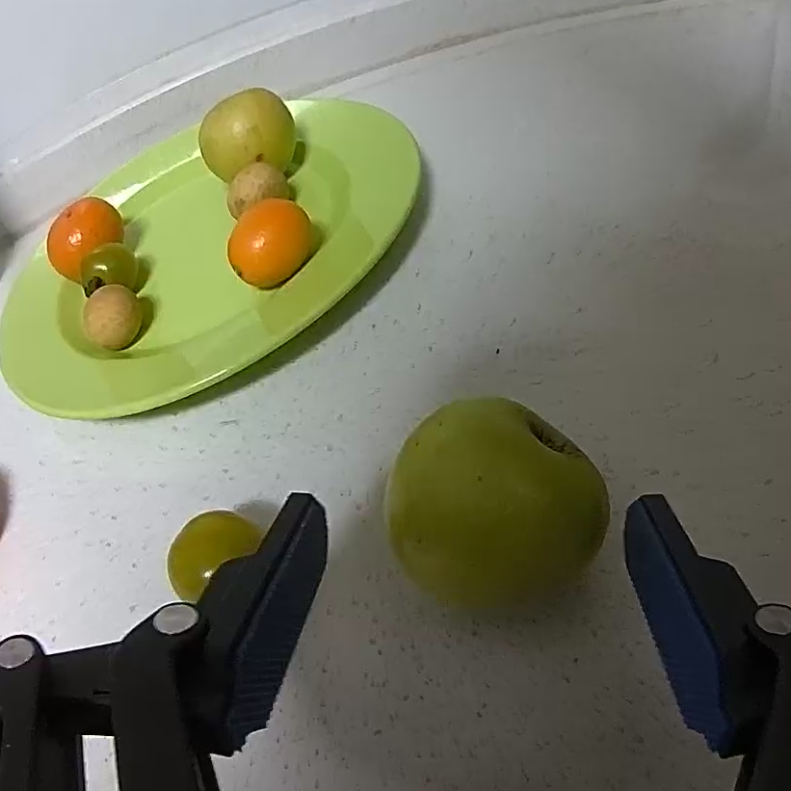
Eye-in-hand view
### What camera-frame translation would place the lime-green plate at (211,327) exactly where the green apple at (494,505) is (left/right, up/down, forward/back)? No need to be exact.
right: 11 centimetres / down: 4 centimetres / back: 10 centimetres

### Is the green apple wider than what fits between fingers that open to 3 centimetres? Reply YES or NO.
YES

